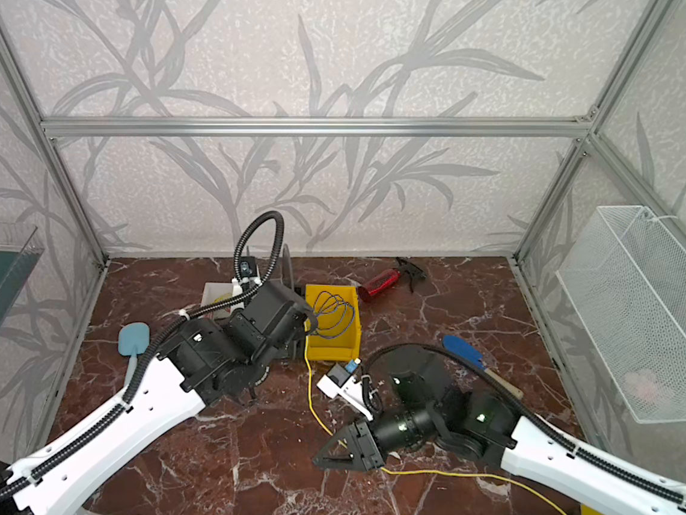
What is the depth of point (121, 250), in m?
1.266
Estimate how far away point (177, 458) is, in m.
0.884
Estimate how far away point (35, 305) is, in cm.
98.8
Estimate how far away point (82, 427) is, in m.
0.424
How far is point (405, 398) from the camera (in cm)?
57.9
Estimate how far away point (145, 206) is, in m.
1.151
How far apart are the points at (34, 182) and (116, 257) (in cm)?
32.4
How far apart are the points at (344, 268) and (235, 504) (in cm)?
65.5
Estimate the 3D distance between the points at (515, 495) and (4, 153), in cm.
119.7
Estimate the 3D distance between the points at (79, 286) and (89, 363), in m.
0.265
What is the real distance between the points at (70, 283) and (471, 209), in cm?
106.3
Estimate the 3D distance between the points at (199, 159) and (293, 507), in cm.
78.6
